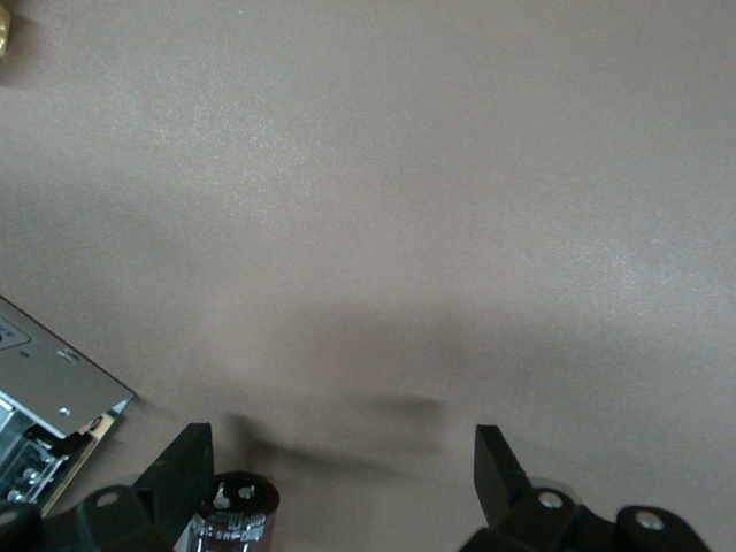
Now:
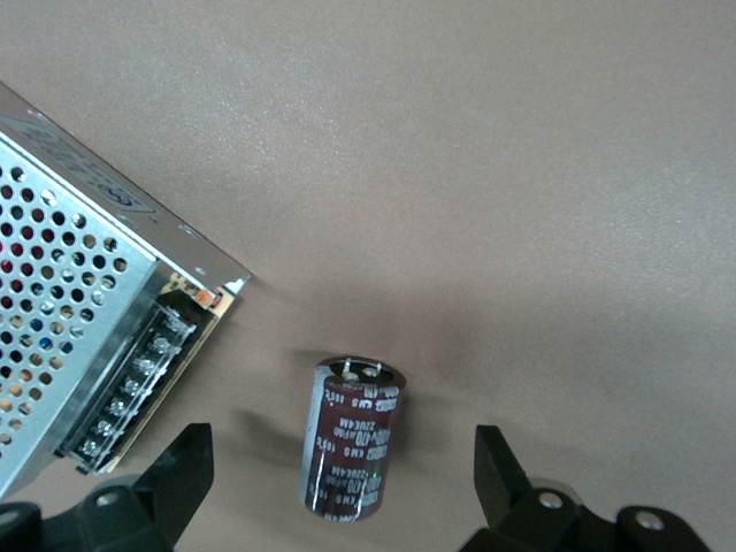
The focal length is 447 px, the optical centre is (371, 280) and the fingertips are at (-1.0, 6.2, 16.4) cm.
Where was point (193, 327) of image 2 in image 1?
[65, 457]
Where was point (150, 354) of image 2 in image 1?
[17, 487]
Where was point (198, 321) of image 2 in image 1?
[70, 451]
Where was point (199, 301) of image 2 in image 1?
[70, 433]
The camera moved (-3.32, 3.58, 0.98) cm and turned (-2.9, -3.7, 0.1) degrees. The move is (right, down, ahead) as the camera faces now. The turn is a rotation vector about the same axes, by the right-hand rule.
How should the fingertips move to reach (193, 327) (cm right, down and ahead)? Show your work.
Match in image 1: (65, 457)
Lens distortion: small
Corrected for the turn = (65, 457) rotated by (2.9, 3.7, -0.1) degrees = (111, 425)
Parallax in y = 425 - 327 = 98 px
Pixels from centre = 425 - 280 = 145 px
Depth = (focal length × move down - pixels from centre × move ahead) / parallax = (447 × 3.58 - 145 × 0.98) / 98 = (1600.26 - 142.1) / 98 = 1458.16 / 98 = 14.9 cm
Right of the camera = (x - centre x) × depth / focal length = (193 - 371) × 14.9 / 447 = -5.9 cm
Down from the camera = (y - centre y) × depth / focal length = (327 - 280) × 14.9 / 447 = 1.6 cm
From the fingertips = (right, down, depth) - fingertips = (-5.9, 1.6, 14.9) - (-1.0, 6.2, 16.4) = (-4.9, -4.6, -1.5) cm
Would the fingertips close on that exact spot? no
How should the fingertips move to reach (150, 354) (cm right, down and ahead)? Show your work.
Match in image 1: (17, 487)
Lens distortion: small
Corrected for the turn = (17, 487) rotated by (2.9, 3.7, -0.1) degrees = (69, 452)
Parallax in y = 452 - 354 = 98 px
Pixels from centre = 452 - 280 = 172 px
Depth = (focal length × move down - pixels from centre × move ahead) / parallax = (447 × 3.58 - 172 × 0.98) / 98 = (1600.26 - 168.56) / 98 = 1431.7 / 98 = 14.6 cm
Right of the camera = (x - centre x) × depth / focal length = (150 - 371) × 14.6 / 447 = -7.2 cm
Down from the camera = (y - centre y) × depth / focal length = (354 - 280) × 14.6 / 447 = 2.4 cm
From the fingertips = (right, down, depth) - fingertips = (-7.2, 2.4, 14.6) - (-1.0, 6.2, 16.4) = (-6.2, -3.8, -1.8) cm
Would the fingertips close on that exact spot? no
